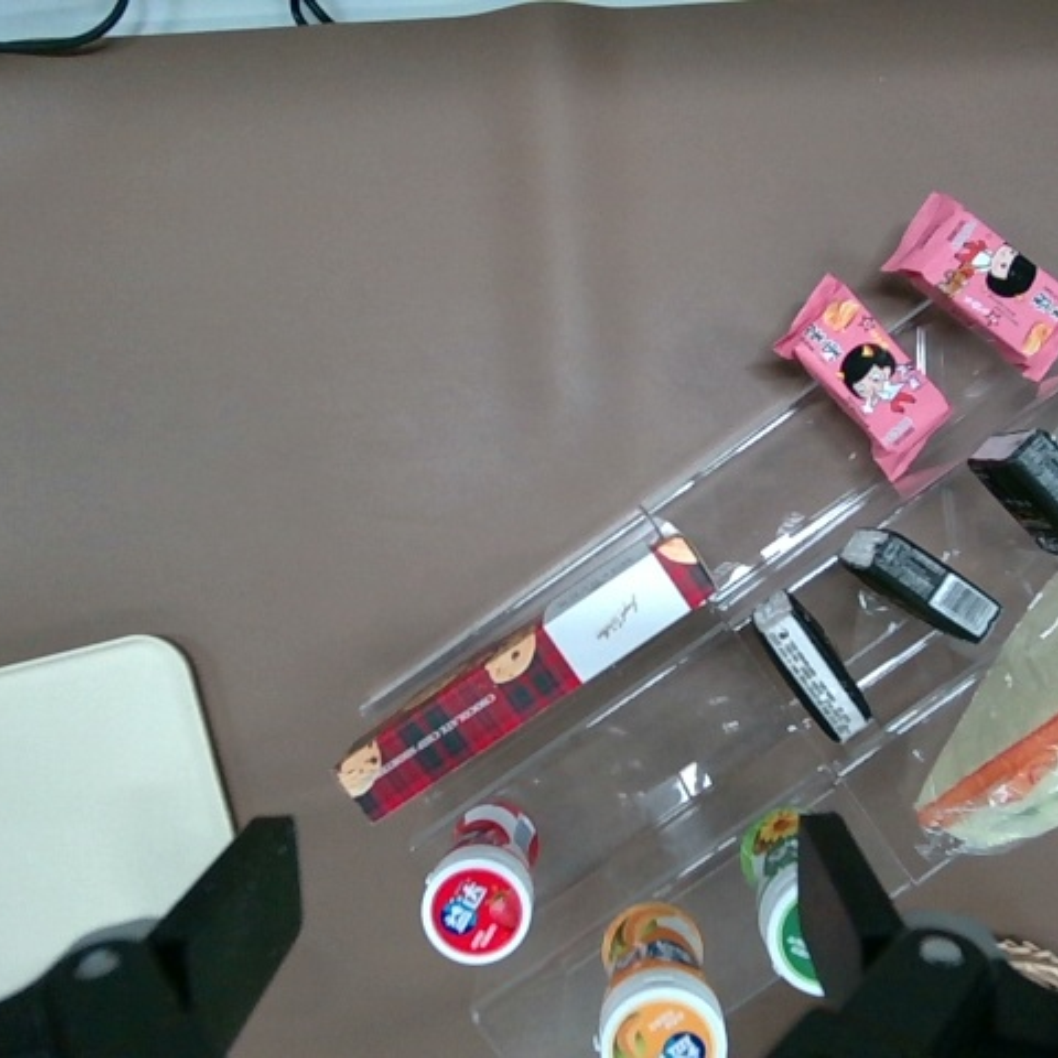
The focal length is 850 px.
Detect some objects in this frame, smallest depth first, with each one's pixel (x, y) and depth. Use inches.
1. small black box: [891, 565]; 17.2 in
2. small black box: [807, 662]; 17.4 in
3. red plaid cookie box: [541, 664]; 18.6 in
4. pink candy packet: [834, 336]; 20.2 in

